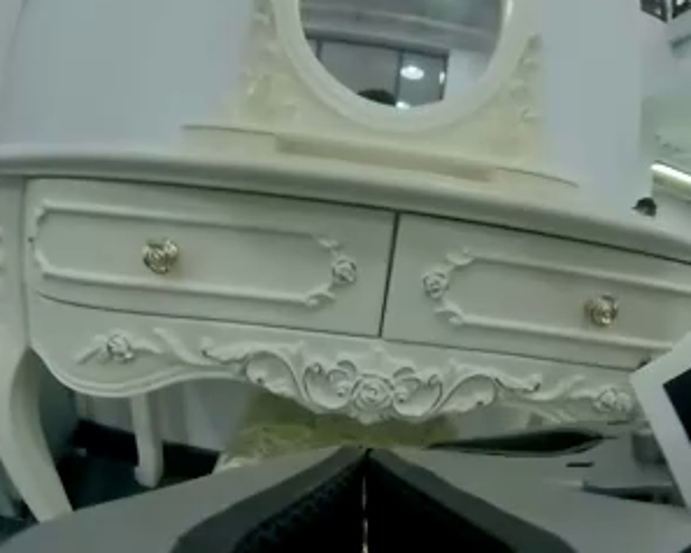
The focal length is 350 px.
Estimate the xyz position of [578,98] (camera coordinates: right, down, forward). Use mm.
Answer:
(518, -402, 646)

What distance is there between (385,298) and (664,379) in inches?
9.92

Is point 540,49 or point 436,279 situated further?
point 540,49

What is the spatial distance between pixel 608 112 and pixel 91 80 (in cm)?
119.7

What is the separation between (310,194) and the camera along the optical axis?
11.33 inches

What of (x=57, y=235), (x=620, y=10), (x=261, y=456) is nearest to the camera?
(x=57, y=235)

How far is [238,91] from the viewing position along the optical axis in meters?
0.64

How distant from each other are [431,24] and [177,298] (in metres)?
0.74

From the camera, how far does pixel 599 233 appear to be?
27.1 centimetres

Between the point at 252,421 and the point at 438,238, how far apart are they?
1.141ft

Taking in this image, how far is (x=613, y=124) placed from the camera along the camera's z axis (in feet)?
2.18

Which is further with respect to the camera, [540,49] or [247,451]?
[540,49]

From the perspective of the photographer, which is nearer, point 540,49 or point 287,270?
point 287,270

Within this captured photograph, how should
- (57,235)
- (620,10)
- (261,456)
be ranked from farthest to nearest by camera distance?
(620,10) > (261,456) > (57,235)

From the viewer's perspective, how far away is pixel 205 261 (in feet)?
0.99

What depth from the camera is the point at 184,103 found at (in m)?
0.65

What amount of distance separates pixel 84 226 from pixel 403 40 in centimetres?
68.9

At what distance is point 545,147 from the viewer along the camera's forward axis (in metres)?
0.66

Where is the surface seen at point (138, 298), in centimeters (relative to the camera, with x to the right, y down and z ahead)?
(-19.0, 2.0, 29.7)

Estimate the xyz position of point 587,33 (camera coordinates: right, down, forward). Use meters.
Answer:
(0.565, -0.577, 0.623)

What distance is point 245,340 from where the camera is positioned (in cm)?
31.6

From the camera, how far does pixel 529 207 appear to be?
0.899 feet

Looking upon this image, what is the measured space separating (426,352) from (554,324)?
126mm
